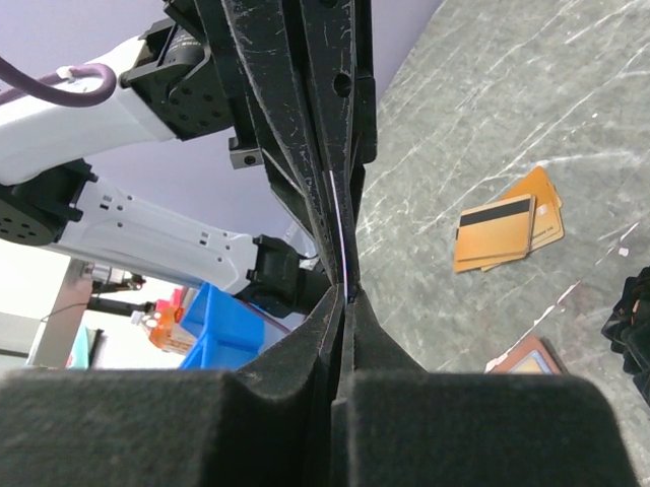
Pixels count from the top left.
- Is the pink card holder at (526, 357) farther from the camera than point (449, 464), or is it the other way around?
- The pink card holder at (526, 357).
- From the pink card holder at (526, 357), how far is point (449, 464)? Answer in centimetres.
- 34.1 centimetres.
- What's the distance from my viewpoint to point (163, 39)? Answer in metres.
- 0.308 metres.
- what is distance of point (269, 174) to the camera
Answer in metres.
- 0.233 metres.
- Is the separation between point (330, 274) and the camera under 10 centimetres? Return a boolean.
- False
